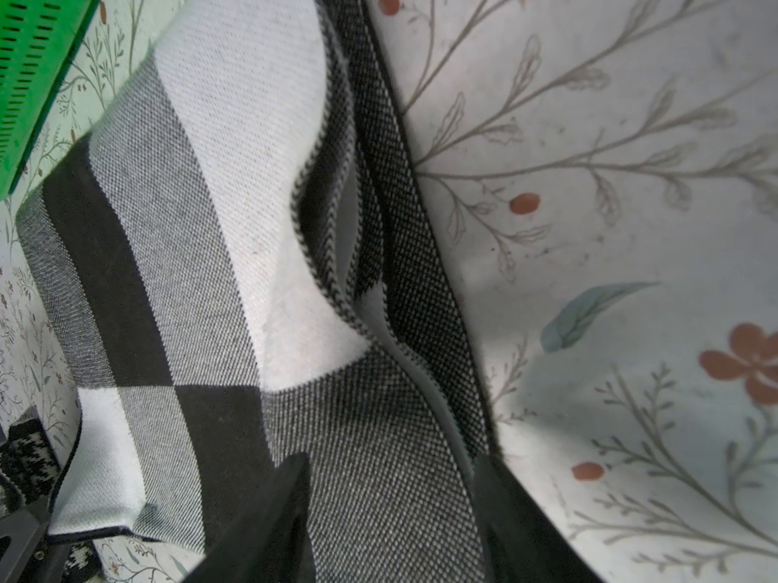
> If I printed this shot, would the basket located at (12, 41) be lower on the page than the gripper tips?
no
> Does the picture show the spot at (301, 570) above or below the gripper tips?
below
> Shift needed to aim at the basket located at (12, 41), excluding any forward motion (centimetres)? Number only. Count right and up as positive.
-20.3, 11.9
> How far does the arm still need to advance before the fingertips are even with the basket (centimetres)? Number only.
14.2
